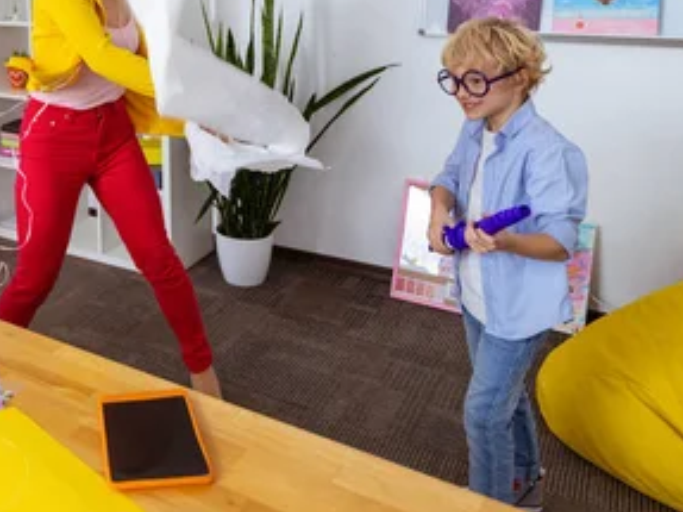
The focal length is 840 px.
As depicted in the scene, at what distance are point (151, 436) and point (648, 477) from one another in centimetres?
150

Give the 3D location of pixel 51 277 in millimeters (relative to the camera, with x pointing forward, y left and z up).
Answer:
(2082, 737, -56)

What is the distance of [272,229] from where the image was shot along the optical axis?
11.2 feet

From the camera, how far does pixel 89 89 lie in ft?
6.57

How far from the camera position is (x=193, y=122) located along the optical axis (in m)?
1.68

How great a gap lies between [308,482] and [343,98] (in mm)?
2453

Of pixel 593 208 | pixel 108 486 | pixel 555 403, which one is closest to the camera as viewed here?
pixel 108 486

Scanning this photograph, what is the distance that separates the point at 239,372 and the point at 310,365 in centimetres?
24

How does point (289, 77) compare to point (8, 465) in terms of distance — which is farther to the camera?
point (289, 77)

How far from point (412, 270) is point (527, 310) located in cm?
164

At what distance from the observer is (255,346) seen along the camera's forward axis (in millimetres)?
2944

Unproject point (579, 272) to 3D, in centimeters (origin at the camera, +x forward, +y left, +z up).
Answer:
(314, -83, -5)

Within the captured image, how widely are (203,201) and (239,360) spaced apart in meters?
1.02

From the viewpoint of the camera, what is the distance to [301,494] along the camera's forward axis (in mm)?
1108

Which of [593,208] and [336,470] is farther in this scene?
[593,208]

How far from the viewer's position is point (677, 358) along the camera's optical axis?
2.40 meters

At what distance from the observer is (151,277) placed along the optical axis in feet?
7.00

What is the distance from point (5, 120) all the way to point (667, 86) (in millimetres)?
2818

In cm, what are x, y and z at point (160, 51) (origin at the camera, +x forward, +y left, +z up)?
(141, 31, 36)

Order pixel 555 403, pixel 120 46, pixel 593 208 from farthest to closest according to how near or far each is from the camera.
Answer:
pixel 593 208 > pixel 555 403 > pixel 120 46

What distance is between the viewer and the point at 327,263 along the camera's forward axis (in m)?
3.64

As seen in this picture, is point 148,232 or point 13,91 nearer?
point 148,232

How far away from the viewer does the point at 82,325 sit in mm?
3024
